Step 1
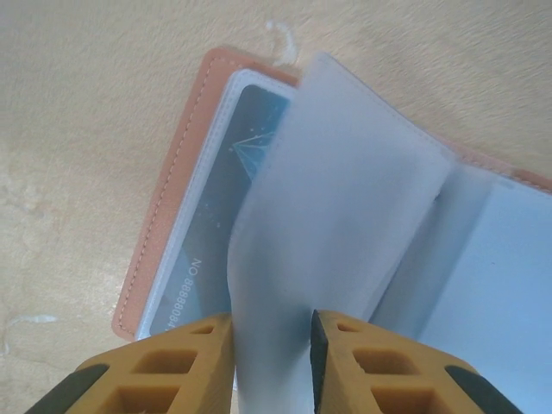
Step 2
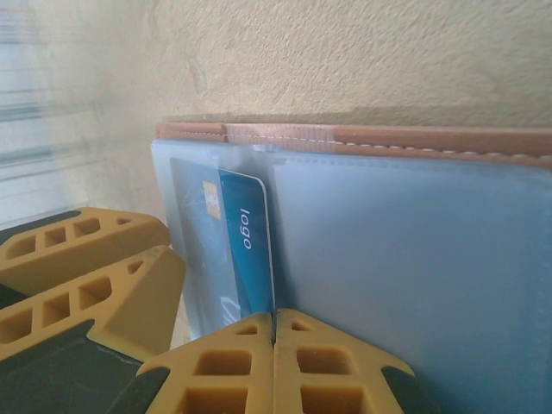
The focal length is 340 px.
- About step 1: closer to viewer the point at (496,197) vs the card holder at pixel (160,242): the point at (496,197)
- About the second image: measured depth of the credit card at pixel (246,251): 9.6 cm
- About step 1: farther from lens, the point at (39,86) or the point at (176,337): the point at (39,86)
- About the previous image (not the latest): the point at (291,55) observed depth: 10.8 cm
